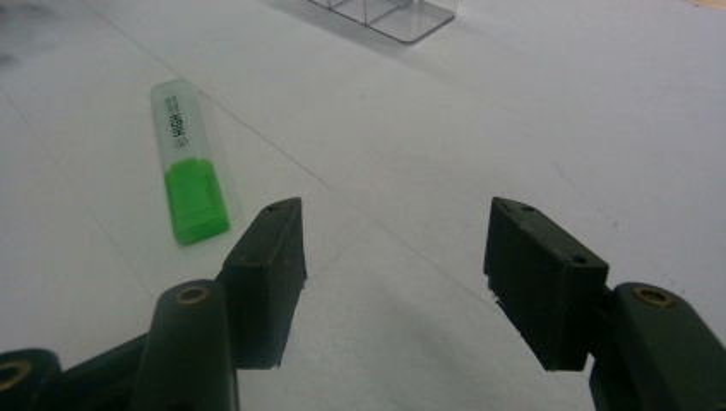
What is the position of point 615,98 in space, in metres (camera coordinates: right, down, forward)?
(0.150, -0.063, 0.218)

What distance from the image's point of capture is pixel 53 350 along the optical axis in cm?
14.7

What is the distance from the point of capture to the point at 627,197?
0.577 feet

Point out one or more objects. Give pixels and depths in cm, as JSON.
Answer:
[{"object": "highlighter", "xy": [187, 160], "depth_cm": 18.6}]

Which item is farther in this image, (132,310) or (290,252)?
(132,310)

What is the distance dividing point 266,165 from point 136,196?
0.226ft

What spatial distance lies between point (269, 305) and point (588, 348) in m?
0.062

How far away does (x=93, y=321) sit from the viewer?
154 millimetres

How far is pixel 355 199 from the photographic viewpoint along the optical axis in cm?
18.4

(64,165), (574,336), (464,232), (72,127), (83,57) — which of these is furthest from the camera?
(83,57)

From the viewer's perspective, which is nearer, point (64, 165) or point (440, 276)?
point (440, 276)

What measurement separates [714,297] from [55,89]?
0.388 metres

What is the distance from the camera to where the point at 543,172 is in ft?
0.616

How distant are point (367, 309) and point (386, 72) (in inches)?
6.32

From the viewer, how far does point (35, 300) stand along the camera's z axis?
6.34 inches

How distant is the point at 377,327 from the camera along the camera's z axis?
14.6 cm

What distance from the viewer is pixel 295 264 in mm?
92

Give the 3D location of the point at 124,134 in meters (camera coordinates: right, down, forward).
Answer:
(-0.144, -0.043, 0.223)
